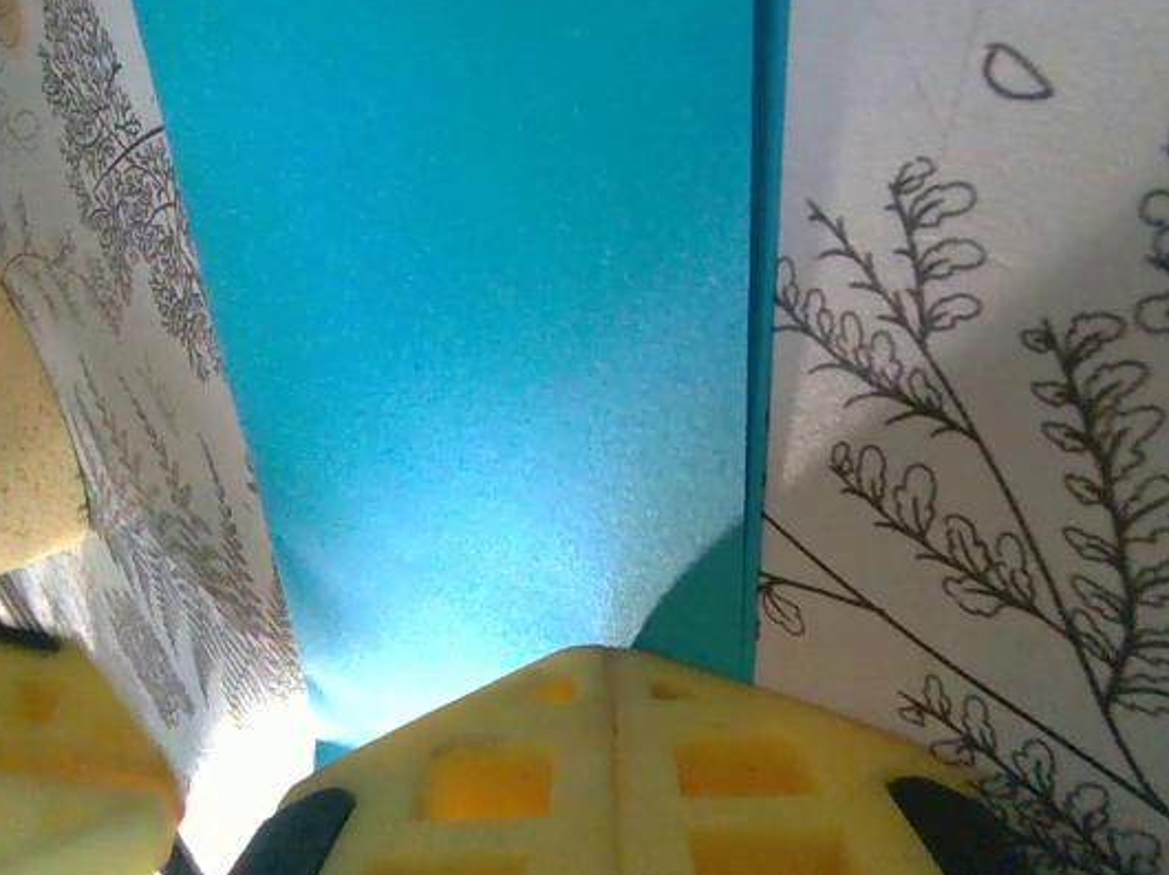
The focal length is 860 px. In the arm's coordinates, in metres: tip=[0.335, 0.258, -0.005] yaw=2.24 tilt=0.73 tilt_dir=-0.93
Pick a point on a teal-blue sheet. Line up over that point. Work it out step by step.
Teal-blue sheet: at (453, 56)
Going straight down, the gripper lands at: (624, 686)
Offset right in the picture ≈ -0.013 m
Offset up in the picture ≈ 0.064 m
Picture right, in the arm's axes = (cos(yaw), sin(yaw)) = (cos(2.24), sin(2.24)) = (-0.620, 0.784)
Picture up, in the arm's axes = (-sin(yaw), cos(yaw)) = (-0.784, -0.620)
Move = offset right × picture right + offset up × picture up = -0.013 × (-0.620, 0.784) + 0.064 × (-0.784, -0.620) = (-0.042, -0.050) m
Goal = tip + move = (0.335, 0.258) + (-0.042, -0.050) = (0.293, 0.208) m
Distance to move = √((-0.042)² + (-0.050)²) = 0.065 m
Lined up to begin with (within 0.02 m)? 0.065 ≥ 0.02, so no
